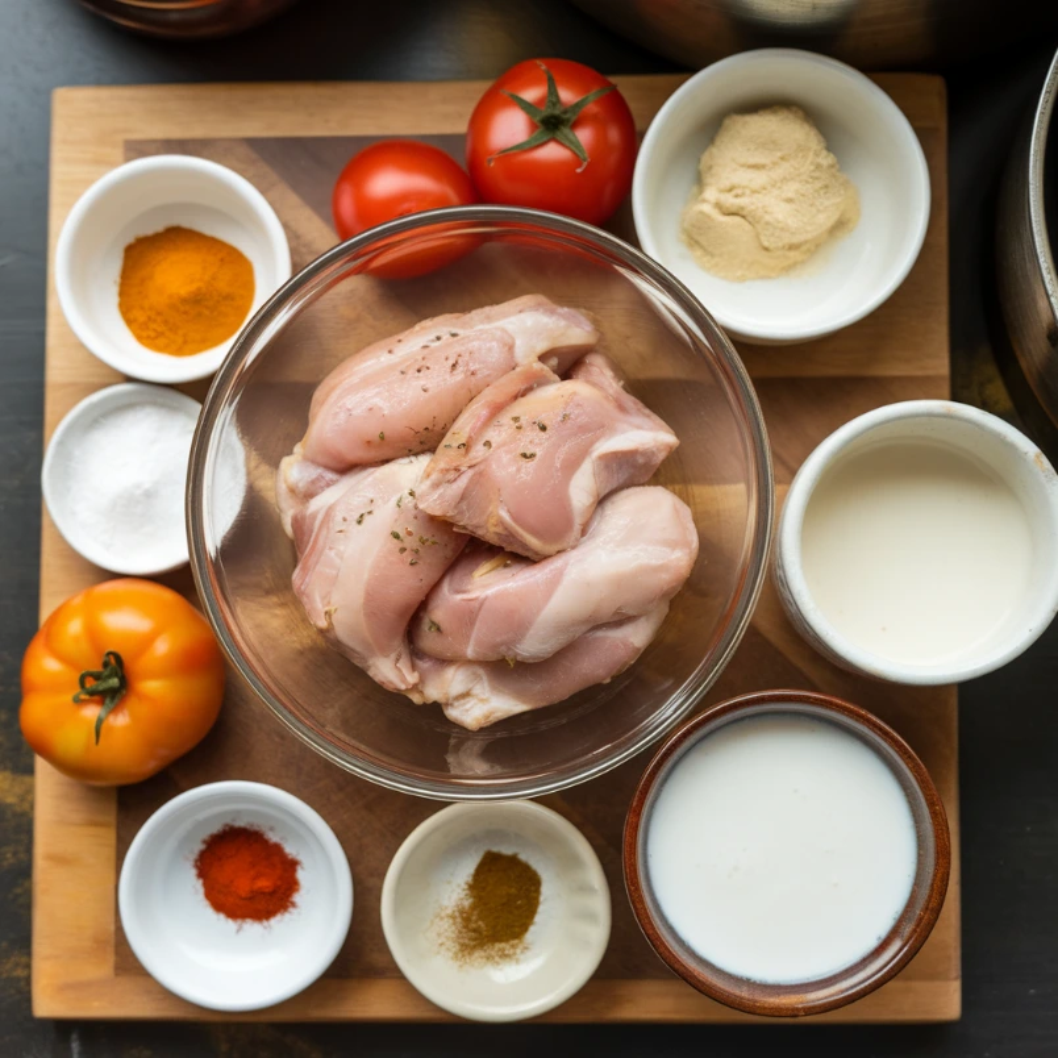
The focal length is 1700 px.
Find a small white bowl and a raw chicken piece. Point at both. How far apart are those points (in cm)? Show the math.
Small white bowl: pixel (856, 153), depth ≈ 67.7 cm
Raw chicken piece: pixel (432, 378), depth ≈ 58.1 cm
Difference across the image ≈ 19.0 cm
Depth difference = 67.7 - 58.1 = 9.6 cm
Straight-line distance = √(difference across the image² + depth difference²) = √(19.0² + 9.6²) = 21.3 cm
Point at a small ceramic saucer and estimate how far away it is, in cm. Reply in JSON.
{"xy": [215, 937], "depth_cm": 68.0}
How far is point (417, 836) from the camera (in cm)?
65.4
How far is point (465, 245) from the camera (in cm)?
63.2
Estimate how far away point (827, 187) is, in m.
0.664
